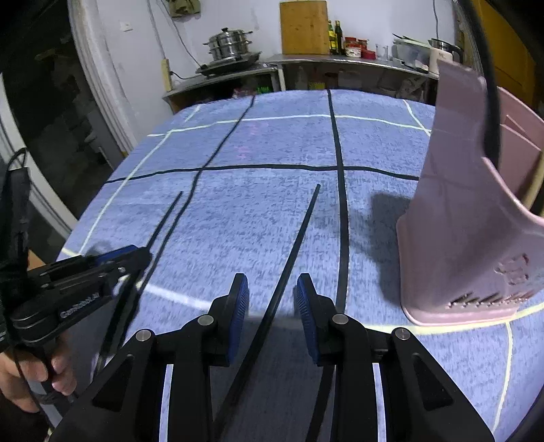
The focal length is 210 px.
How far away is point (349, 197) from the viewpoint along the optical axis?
7.13 inches

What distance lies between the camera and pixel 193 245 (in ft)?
0.59

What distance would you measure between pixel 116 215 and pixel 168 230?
4.57 inches

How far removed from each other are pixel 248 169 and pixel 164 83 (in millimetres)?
1281

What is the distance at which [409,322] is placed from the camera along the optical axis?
108 mm

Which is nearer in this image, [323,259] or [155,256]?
[323,259]

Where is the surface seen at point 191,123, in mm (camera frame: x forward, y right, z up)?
(380, -166, 223)

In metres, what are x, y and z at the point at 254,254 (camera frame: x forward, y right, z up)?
(0.163, -0.013, -0.020)

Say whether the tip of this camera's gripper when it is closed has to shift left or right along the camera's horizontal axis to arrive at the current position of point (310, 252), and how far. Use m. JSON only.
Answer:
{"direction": "right", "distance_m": 0.029}

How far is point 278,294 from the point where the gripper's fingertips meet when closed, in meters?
0.01

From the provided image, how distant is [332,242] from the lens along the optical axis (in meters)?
0.16

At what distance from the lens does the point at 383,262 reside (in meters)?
0.14

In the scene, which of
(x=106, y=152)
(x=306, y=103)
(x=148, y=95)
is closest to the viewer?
(x=306, y=103)

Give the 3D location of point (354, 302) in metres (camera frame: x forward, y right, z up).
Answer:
(0.125, 0.055, -0.049)

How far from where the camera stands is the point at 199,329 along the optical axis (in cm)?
6.8

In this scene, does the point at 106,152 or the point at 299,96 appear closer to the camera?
the point at 299,96

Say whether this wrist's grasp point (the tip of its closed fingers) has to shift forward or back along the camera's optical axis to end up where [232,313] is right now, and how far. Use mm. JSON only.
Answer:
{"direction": "back", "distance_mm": 49}

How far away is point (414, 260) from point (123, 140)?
1.43 m

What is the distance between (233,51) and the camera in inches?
34.80

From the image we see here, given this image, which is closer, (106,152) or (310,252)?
(310,252)

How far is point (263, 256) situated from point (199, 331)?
9.7 centimetres

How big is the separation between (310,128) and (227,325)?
283 millimetres

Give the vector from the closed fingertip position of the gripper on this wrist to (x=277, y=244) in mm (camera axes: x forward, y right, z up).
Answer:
(36, 4, 24)

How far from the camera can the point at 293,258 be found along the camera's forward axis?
6.10 inches

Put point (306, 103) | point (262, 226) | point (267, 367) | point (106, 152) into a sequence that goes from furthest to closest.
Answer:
point (106, 152) → point (306, 103) → point (262, 226) → point (267, 367)

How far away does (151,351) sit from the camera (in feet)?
0.18

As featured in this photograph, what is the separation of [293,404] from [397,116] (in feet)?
1.38
